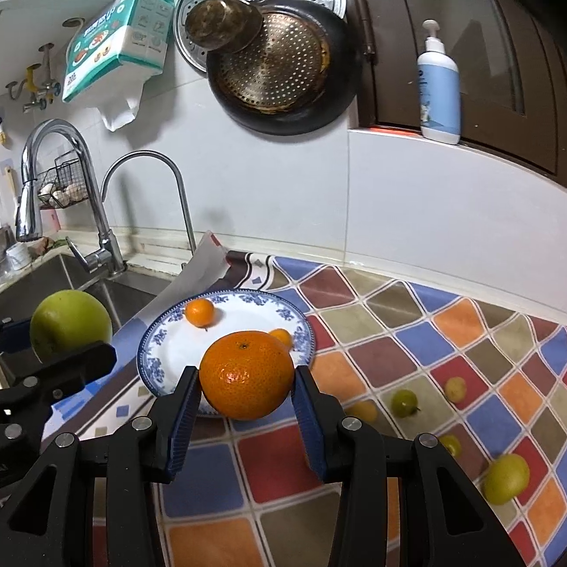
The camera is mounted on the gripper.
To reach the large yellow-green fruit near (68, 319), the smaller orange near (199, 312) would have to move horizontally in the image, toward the left.
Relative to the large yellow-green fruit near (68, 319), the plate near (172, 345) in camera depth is farther.
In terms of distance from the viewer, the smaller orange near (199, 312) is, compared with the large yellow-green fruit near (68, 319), farther.
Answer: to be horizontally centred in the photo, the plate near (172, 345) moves right.
